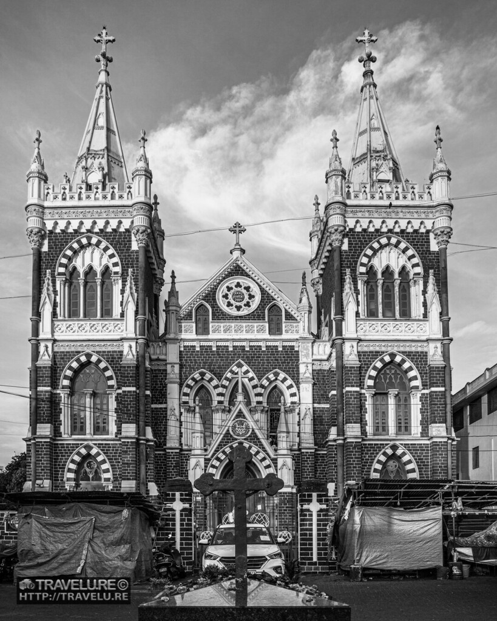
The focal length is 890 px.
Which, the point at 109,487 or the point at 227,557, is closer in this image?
the point at 227,557

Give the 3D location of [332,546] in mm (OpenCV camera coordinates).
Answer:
(2994, 8369, 31484)

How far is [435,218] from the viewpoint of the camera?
131 feet

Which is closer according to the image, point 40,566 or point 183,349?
point 40,566

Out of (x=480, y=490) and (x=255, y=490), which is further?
(x=480, y=490)

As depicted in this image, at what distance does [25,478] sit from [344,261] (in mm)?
37646

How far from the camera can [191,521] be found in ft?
111

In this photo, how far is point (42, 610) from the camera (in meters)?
20.2

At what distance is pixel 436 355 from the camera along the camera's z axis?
125 ft

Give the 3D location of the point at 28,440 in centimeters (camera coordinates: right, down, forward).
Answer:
(-932, 551, 3753)

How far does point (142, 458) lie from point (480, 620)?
68.0 ft

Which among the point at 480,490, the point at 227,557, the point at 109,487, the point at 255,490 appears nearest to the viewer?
the point at 255,490

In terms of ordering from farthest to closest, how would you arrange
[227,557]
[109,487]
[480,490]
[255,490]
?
[109,487] → [480,490] → [227,557] → [255,490]

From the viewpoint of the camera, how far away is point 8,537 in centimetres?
3212

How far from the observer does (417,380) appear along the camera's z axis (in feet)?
126

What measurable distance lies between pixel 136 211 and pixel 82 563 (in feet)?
57.3

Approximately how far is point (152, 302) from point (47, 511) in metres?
16.6

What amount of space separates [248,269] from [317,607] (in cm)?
2864

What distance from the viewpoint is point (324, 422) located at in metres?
38.9

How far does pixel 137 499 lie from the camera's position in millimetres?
28969

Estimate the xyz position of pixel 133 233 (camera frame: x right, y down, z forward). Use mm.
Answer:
(-5108, -3419, 39500)

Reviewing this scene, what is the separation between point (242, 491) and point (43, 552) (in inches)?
548

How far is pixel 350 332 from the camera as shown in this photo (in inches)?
1518
